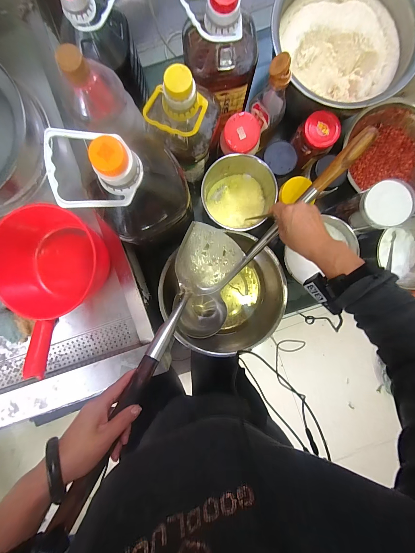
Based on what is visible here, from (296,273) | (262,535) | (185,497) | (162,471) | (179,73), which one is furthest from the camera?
(296,273)

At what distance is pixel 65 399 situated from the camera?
1.671 ft

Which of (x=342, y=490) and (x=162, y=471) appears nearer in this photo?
(x=342, y=490)

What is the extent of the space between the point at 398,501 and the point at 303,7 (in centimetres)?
78.6

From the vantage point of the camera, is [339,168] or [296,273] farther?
[296,273]

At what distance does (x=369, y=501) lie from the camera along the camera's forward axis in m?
0.173

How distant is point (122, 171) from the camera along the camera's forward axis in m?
0.274

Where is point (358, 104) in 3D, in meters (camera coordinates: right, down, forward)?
(0.292, -0.332, 0.467)

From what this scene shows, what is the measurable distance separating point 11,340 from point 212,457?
526mm

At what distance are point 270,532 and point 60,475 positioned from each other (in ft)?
0.780

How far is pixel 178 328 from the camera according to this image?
1.775 feet

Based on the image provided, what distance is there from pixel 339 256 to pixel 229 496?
306 mm

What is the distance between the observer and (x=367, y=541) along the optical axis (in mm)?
157

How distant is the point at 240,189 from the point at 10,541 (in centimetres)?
65.5

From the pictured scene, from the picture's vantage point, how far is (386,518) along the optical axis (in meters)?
0.162

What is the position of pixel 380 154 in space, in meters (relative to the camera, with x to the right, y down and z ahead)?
(0.428, -0.302, 0.597)

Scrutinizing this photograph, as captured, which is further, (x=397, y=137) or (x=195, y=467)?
(x=397, y=137)

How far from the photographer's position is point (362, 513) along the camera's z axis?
169mm

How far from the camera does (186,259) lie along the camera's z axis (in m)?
0.480

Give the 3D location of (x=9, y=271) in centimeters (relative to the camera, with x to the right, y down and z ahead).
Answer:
(-36.9, -1.0, 45.2)

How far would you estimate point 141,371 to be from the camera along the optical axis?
1.232 feet

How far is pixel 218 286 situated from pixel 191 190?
0.893 ft

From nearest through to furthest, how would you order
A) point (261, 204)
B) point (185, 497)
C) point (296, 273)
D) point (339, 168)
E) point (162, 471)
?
point (185, 497) < point (162, 471) < point (339, 168) < point (296, 273) < point (261, 204)
